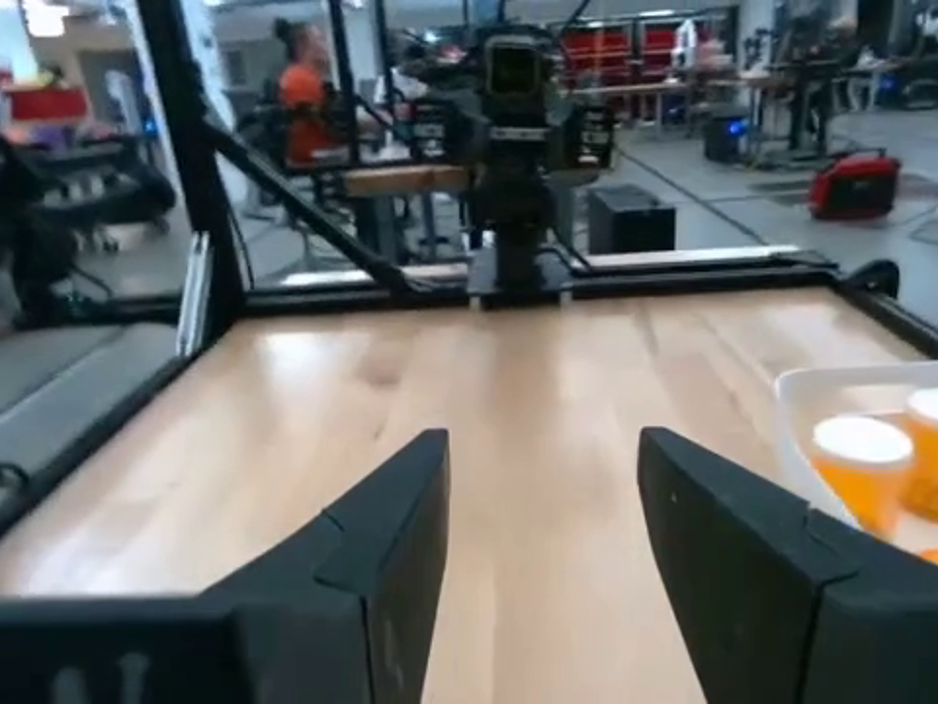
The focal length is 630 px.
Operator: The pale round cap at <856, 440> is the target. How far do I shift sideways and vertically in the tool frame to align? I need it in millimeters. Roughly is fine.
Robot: right by 174 and down by 102
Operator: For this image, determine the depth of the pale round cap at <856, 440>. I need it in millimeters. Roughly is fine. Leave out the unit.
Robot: 323
